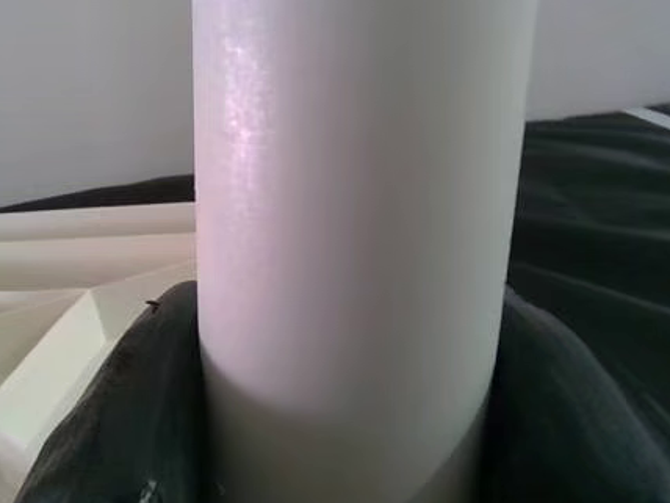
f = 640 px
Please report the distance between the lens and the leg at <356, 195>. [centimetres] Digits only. 6.0
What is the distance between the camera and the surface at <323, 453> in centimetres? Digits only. 6.5
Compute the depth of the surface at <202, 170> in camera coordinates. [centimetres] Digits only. 6.8
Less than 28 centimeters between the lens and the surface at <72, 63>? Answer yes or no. no
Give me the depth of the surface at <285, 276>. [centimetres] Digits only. 6.2
